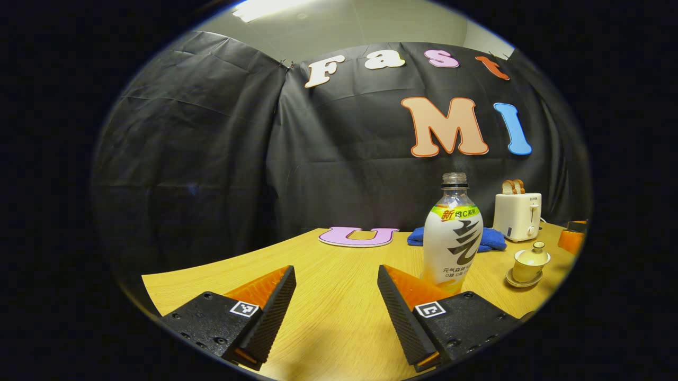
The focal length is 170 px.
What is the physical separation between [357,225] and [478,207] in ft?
1.99

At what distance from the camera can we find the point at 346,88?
32.05 inches

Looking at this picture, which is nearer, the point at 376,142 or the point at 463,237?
the point at 463,237

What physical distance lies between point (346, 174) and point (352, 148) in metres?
0.15

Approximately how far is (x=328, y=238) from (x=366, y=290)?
39.1 centimetres

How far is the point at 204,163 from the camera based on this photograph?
1.872 ft

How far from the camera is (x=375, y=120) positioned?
2.456 feet

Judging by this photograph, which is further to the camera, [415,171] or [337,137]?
[337,137]

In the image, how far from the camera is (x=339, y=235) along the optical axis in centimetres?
69.1

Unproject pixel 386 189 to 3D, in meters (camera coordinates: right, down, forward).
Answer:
(0.212, -0.018, 0.765)

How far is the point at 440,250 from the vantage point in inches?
6.21

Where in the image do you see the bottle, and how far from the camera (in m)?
[454, 238], 0.147 m

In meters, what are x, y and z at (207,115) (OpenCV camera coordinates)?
(-0.650, -0.430, 0.551)

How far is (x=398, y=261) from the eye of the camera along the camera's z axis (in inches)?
15.42

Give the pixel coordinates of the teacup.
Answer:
(530, 262)

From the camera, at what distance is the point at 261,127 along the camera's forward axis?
0.85 metres

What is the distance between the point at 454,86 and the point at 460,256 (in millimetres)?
930

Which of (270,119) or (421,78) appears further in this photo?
(270,119)

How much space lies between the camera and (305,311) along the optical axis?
194 mm
